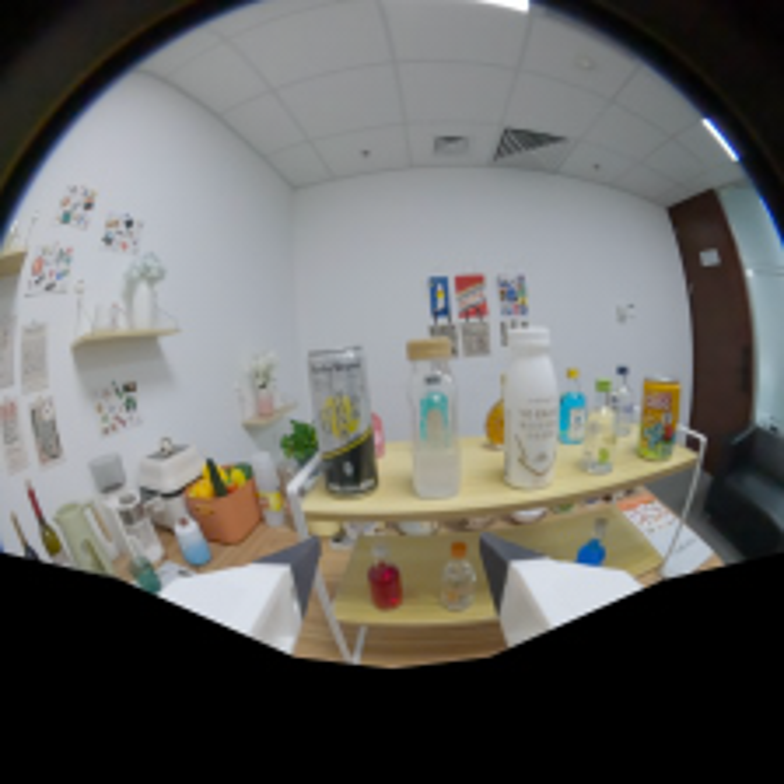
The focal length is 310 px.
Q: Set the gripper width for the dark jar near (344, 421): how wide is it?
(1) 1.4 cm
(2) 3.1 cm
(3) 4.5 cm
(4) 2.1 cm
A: (3) 4.5 cm
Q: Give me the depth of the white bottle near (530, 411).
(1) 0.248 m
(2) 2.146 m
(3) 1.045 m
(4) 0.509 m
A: (1) 0.248 m
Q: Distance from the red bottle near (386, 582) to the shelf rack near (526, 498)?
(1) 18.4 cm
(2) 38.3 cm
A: (1) 18.4 cm
